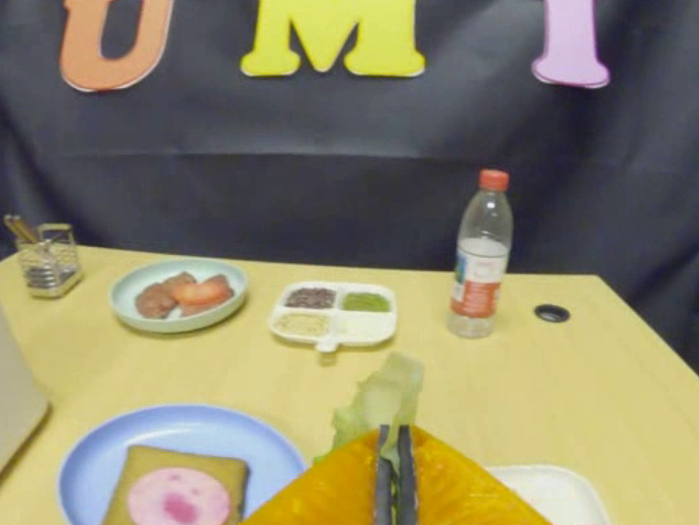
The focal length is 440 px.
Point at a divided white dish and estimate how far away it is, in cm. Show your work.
Pixel: (335, 314)
Endpoints: (270, 317), (396, 317)
Span in the image = 396 - 270 = 126 px
Real span ≈ 16.4 cm
Distance from the camera = focal length × real span / span in the image = 440 × 16.4 / 126 = 57.3 cm
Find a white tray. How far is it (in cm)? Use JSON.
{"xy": [554, 491], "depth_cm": 27.9}
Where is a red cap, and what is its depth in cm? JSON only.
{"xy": [493, 181], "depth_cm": 50.0}
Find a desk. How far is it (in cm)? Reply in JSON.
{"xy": [618, 394], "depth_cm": 43.9}
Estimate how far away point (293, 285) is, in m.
0.63
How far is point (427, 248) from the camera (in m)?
0.89
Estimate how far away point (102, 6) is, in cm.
62.3
